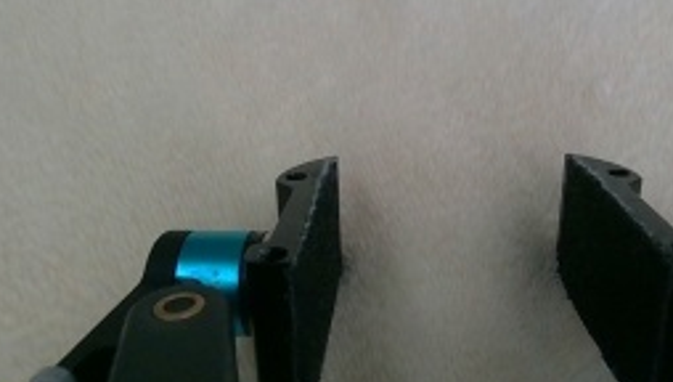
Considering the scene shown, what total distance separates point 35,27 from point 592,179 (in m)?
0.138

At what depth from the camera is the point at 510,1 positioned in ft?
0.440

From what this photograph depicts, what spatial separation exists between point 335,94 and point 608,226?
71 millimetres

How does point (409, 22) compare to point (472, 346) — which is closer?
point (472, 346)

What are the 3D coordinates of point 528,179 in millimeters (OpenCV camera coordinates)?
(40, -3, 118)

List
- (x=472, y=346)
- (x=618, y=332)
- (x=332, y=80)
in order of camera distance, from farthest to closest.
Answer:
1. (x=332, y=80)
2. (x=472, y=346)
3. (x=618, y=332)

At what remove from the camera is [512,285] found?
0.106 meters

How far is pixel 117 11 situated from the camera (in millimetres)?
150

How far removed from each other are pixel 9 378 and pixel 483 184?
0.100 metres

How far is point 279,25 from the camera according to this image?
0.462 ft

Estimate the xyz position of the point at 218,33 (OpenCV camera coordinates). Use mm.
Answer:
(-28, -38, 142)

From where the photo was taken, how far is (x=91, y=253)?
0.406 feet

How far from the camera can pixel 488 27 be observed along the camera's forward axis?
132mm

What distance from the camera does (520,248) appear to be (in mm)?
108

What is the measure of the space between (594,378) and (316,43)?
3.68 inches

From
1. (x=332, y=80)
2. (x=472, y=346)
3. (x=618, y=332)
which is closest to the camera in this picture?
(x=618, y=332)

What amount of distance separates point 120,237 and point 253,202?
30 millimetres

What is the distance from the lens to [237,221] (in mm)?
115

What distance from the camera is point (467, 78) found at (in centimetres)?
12.8

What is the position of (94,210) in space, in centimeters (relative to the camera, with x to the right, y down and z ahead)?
(-5.1, 0.4, 12.8)

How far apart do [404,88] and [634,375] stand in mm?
79
